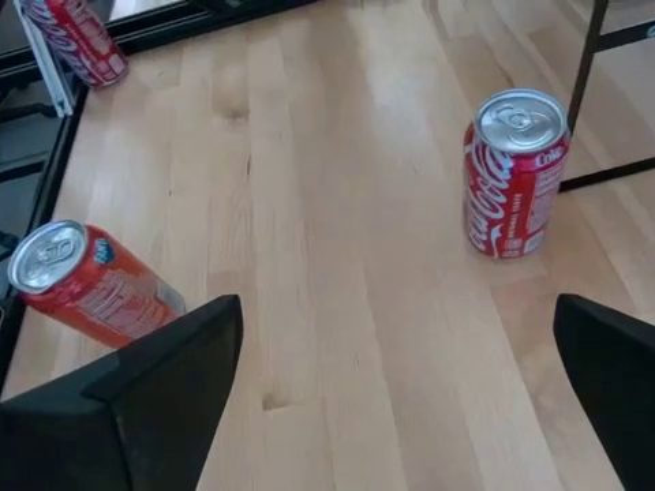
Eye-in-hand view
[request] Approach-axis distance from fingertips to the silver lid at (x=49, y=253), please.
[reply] 17.1 cm forward.
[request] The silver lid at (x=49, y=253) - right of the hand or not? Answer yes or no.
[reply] No.
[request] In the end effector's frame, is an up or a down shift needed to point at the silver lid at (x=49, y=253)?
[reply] Down.
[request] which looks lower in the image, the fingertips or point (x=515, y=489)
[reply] Point (x=515, y=489).
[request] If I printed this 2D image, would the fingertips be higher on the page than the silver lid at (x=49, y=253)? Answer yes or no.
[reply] No.
